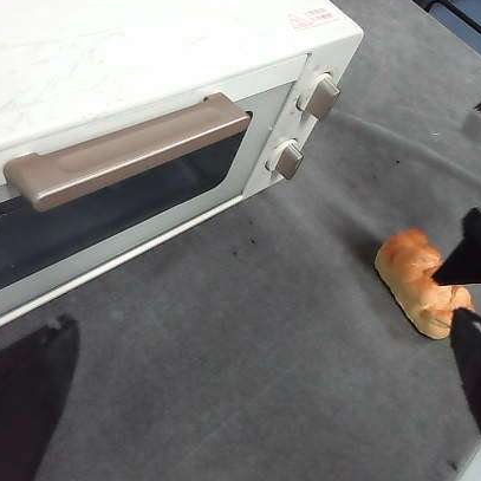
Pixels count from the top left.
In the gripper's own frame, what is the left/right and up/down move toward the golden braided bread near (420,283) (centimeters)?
right by 14.0; down by 17.5
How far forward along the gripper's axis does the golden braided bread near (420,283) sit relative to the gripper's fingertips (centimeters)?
33.1
